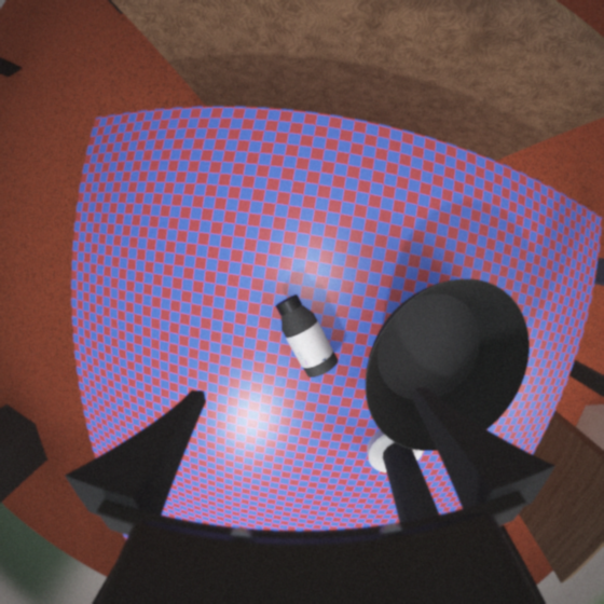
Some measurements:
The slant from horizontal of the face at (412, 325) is 0°.
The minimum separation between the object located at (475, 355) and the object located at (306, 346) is 40 mm.
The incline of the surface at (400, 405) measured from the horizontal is 67°.
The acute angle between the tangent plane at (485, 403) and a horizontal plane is 72°.
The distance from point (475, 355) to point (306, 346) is 249 mm.
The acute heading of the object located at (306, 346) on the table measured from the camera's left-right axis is 62°.
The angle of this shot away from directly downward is 11°.
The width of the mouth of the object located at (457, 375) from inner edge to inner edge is 213 mm.
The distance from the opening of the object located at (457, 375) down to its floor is 82 mm.
